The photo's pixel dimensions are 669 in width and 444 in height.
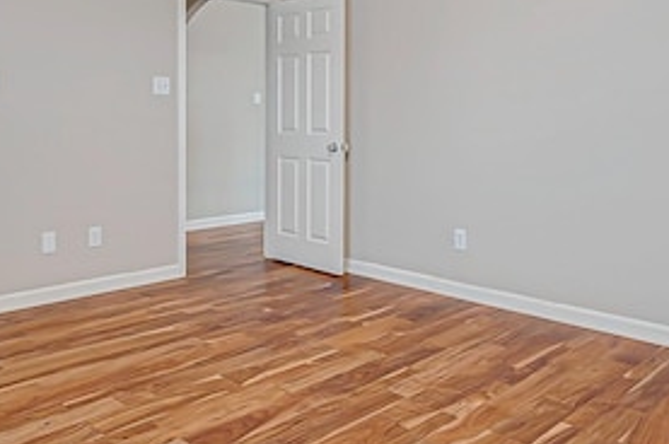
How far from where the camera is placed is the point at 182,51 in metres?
4.61

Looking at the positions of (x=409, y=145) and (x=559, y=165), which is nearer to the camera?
(x=559, y=165)

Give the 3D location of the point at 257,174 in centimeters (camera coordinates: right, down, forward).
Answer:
(-88, -59, 752)

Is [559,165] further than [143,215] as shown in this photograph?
No

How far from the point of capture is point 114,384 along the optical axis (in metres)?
2.99

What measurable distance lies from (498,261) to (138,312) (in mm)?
2202

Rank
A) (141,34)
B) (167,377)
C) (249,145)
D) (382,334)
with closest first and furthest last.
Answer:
1. (167,377)
2. (382,334)
3. (141,34)
4. (249,145)

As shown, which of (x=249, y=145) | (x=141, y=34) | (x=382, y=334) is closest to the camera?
(x=382, y=334)

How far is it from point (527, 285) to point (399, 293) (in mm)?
875

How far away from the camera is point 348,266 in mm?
5021

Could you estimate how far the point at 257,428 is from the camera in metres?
2.57

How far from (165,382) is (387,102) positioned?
2512mm

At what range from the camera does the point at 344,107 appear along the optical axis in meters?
4.76

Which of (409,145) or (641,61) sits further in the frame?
(409,145)

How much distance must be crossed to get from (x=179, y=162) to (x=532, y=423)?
3109mm

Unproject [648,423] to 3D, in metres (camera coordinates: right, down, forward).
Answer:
(1.21, 0.75, 2.59)

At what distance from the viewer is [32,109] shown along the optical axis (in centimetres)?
404

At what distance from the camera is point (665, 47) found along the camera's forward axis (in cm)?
316

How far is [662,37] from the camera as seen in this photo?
3.17 meters

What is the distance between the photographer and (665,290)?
11.0 feet

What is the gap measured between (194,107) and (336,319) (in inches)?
147

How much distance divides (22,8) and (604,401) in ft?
12.6

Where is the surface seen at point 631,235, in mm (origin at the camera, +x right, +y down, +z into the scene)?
(1599, 53, 3447)
